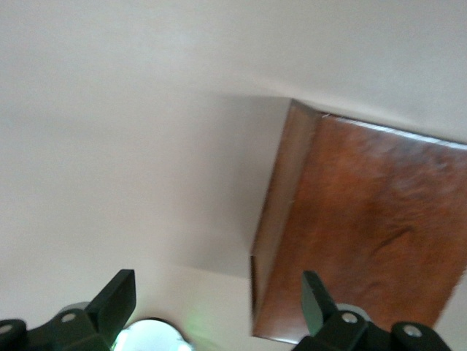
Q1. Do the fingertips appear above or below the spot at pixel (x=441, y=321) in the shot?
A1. above

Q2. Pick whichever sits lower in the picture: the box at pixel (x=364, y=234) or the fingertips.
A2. the fingertips

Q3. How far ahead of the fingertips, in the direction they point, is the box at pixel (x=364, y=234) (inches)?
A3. 7.7 inches

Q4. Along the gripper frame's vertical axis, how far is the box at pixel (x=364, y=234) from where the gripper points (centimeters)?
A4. 2.6 centimeters down

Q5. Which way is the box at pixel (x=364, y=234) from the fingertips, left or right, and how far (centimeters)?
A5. 17.5 centimeters to the right

